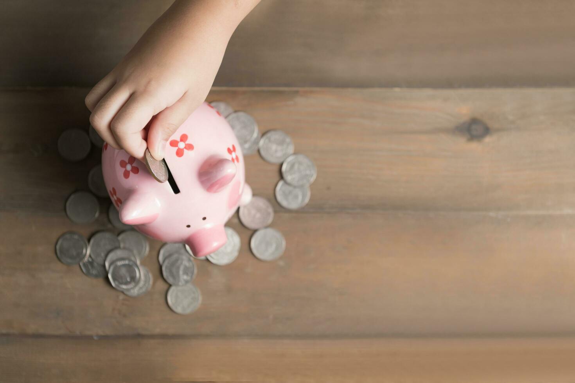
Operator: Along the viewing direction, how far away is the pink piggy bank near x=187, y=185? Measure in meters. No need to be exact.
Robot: I'd estimate 0.45 m.
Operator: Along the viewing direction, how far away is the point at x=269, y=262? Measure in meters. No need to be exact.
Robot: I'd estimate 0.55 m.
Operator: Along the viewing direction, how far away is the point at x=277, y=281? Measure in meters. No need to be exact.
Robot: I'd estimate 0.55 m.
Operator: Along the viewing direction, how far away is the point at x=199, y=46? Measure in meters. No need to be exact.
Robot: I'd estimate 0.44 m.
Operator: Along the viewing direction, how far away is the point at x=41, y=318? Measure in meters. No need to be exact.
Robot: I'd estimate 0.54 m.
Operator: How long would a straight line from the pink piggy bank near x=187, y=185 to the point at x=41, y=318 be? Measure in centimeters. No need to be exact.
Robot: roughly 18 cm
